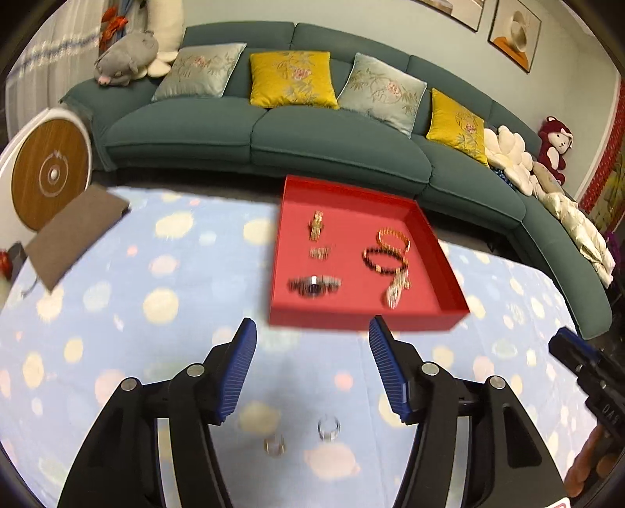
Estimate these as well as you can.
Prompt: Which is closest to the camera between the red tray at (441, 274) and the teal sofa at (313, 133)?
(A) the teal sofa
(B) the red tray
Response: B

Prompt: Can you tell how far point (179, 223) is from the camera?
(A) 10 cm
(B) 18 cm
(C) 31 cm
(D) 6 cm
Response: C

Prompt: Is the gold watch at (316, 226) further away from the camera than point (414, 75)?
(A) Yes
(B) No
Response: B

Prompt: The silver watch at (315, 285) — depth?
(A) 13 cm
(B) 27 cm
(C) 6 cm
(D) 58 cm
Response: B

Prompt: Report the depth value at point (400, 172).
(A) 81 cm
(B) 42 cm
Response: A

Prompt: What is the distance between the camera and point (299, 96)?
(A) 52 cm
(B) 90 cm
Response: B

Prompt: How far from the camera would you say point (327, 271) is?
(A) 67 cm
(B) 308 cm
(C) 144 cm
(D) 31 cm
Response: D

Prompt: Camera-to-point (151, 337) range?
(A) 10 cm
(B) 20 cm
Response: B

